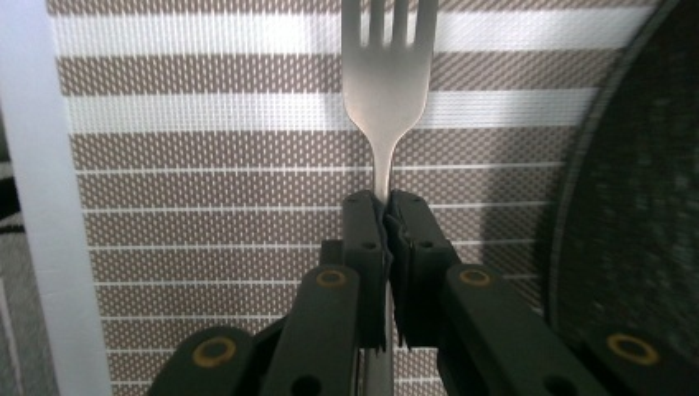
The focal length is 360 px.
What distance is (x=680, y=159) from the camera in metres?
0.103

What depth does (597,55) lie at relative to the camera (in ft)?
0.358

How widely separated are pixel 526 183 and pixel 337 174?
0.063 meters

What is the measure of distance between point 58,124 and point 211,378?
107mm

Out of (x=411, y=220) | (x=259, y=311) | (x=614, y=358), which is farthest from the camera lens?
(x=259, y=311)

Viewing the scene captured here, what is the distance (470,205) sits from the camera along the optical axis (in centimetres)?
12.0

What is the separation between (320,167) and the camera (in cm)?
11.6

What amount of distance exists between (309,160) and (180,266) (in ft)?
0.190

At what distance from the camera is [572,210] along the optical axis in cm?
9.9

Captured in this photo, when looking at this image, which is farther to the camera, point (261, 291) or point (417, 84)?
point (261, 291)

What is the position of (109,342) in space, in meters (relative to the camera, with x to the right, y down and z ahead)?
(-0.087, 0.053, 0.129)

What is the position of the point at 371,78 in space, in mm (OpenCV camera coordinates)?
(6, -29, 88)

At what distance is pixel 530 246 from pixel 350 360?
3.79 inches

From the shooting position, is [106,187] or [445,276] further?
[106,187]

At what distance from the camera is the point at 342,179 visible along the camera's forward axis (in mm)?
117

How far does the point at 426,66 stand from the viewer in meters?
0.087

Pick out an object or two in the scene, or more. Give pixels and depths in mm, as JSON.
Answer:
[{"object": "fork", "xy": [384, 81], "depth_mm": 88}]

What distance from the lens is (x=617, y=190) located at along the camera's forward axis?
0.102m
